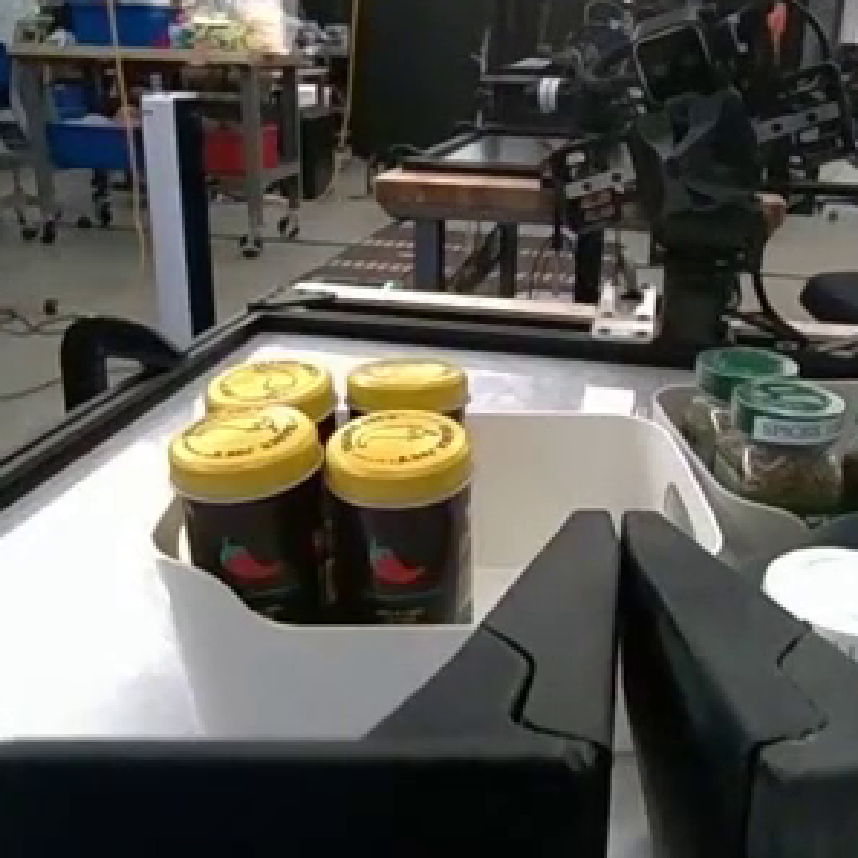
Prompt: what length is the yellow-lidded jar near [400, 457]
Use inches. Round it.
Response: 3

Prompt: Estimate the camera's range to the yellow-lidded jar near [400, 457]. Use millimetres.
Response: 301

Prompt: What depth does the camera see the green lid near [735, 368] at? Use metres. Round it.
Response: 0.43

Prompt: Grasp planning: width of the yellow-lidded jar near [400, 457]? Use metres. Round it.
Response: 0.04

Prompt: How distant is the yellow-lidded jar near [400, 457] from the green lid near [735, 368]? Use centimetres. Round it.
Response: 19

